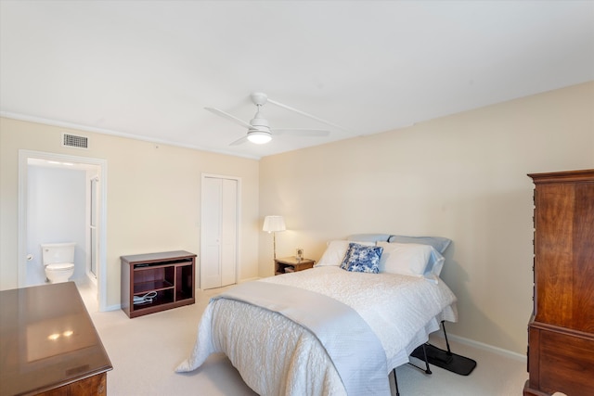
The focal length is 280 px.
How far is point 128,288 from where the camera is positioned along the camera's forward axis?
12.2 feet

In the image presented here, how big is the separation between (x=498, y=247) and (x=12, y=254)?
5.34m

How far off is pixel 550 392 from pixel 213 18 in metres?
2.99

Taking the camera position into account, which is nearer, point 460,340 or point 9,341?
point 9,341

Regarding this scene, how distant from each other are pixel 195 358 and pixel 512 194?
3295mm

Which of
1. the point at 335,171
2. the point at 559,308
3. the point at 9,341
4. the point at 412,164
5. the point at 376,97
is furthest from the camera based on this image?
the point at 335,171

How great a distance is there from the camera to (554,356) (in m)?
1.72

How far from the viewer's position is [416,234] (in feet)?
11.2

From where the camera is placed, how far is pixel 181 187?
15.2ft

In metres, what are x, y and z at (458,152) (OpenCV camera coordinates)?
(1.79, -0.50, 3.13)

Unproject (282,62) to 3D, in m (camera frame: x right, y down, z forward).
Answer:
(-0.11, -1.00, 2.07)

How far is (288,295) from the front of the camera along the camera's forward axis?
2.22m

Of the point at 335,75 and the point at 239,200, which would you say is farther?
the point at 239,200

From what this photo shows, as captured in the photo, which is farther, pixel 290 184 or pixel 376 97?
pixel 290 184

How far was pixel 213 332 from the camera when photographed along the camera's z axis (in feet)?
7.98

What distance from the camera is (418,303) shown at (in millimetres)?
2365

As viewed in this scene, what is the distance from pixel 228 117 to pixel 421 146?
92.1 inches

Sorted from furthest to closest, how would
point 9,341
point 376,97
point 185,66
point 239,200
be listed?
point 239,200, point 376,97, point 185,66, point 9,341

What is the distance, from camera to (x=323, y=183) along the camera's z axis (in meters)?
4.56

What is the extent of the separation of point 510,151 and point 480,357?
2.03 meters

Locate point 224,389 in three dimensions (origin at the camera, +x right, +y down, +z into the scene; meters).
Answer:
(-0.58, 1.52, 2.25)

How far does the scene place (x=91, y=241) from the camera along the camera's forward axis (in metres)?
5.36

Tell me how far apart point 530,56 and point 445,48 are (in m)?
0.67
